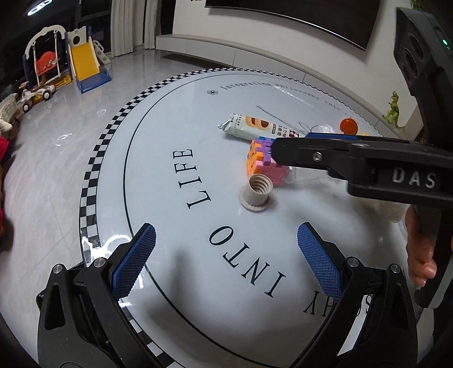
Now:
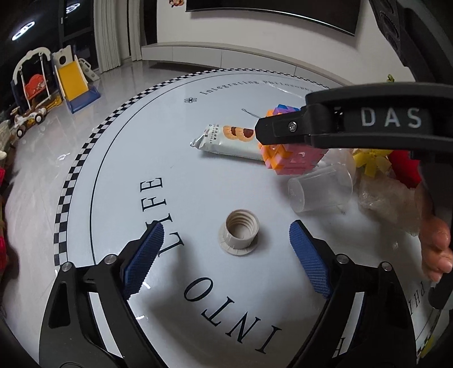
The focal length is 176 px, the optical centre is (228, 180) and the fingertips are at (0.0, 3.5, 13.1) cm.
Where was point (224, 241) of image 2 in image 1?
[243, 199]
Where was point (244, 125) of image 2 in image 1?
[261, 118]
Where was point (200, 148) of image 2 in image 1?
[225, 130]
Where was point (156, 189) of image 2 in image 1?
[187, 157]
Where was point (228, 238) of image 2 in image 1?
[247, 197]
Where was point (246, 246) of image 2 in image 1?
[261, 203]
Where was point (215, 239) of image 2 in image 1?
[237, 197]
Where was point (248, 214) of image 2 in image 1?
[264, 178]
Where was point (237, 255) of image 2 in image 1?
[253, 211]
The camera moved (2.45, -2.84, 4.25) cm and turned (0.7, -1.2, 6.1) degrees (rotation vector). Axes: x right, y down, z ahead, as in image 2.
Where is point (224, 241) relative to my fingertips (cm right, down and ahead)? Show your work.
Same point in image 1: (243, 199)
Lens distortion: small
Corrected for the turn = (243, 199) rotated by (-0.7, 1.2, -6.1) degrees = (249, 199)
Shift in y = 199 - 241 = -42 px
Pixels from centre = 199 - 180 = 19 px
Depth = (focal length * move down - pixels from centre * move ahead) / shift = (176 * (-2.84) - 19 * 4.25) / (-42) = (-499.84 - 80.75) / (-42) = -580.59 / (-42) = 13.8 cm
Right of the camera: about -0.3 cm
Down from the camera: about 5.0 cm
From the fingertips = (right, down, depth) - fingertips = (-0.3, 5.0, 13.8) - (0.0, 3.5, 13.1) = (-0.3, 1.5, 0.7) cm
Between the fingers? maybe
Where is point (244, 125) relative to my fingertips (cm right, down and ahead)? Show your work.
Same point in image 1: (261, 118)
Lens distortion: too large to triangulate
Depth: about 24.9 cm
Right of the camera: about 2.4 cm
Down from the camera: about -8.2 cm
From the fingertips = (right, down, depth) - fingertips = (2.4, -8.2, 24.9) - (0.0, 3.5, 13.1) = (2.4, -11.7, 11.8) cm
Between the fingers? no
